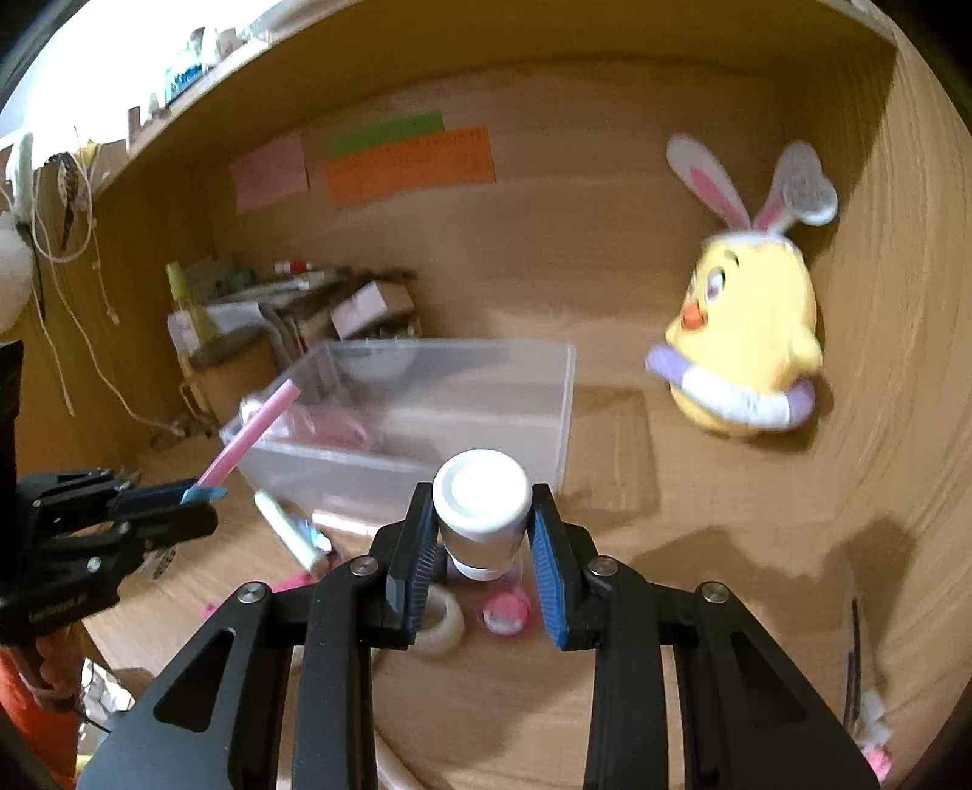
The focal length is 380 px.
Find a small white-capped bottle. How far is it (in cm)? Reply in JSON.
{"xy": [480, 505], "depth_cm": 10.2}
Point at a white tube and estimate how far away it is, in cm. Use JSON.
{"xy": [289, 532], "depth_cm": 23.4}
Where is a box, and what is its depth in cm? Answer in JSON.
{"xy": [426, 414], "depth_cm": 37.1}
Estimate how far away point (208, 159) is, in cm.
36.8
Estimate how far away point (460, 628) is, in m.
0.177
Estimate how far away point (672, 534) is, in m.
0.220
